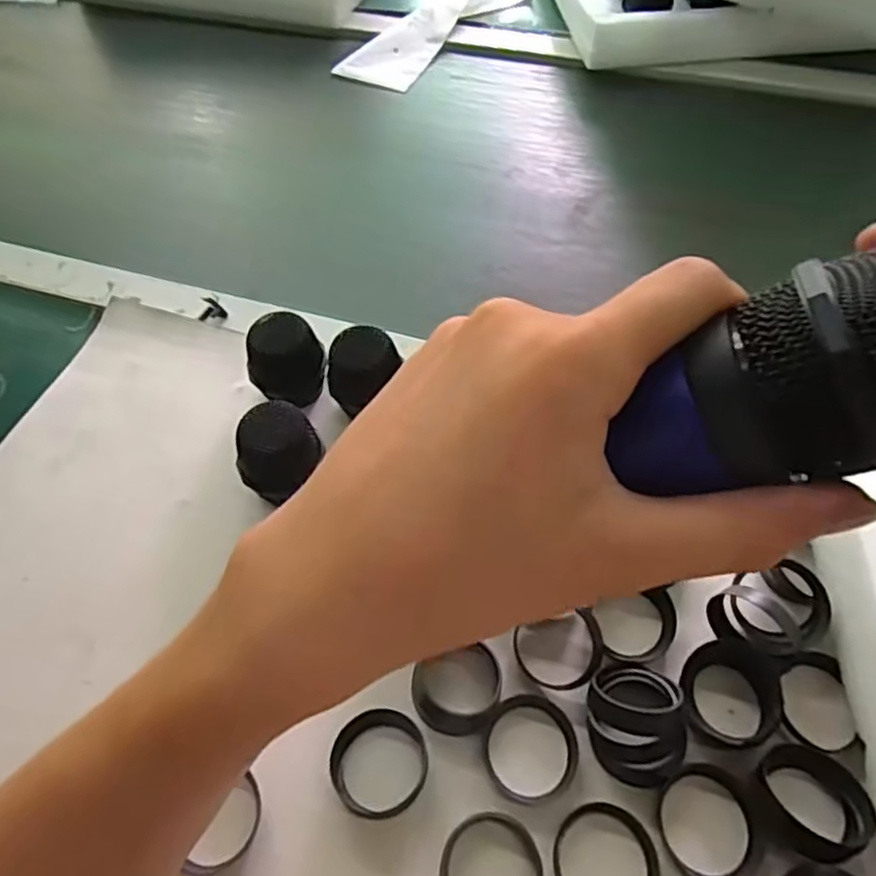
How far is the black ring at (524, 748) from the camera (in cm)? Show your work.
Opposite edges: (530, 692), (530, 805)
Actual span ≈ 5.3 cm
Span in pixels = 805 − 692 = 113 px
Focal length ≈ 690 px
Depth = focal length × actual span ÷ span in pixels = 690 × 5.3 ÷ 113 = 32.4 cm
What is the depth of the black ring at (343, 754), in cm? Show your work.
Opposite edges: (378, 708), (378, 820)
Actual span ≈ 5.2 cm
Span in pixels = 820 − 708 = 112 px
Depth = focal length × actual span ÷ span in pixels = 690 × 5.2 ÷ 112 = 32.0 cm
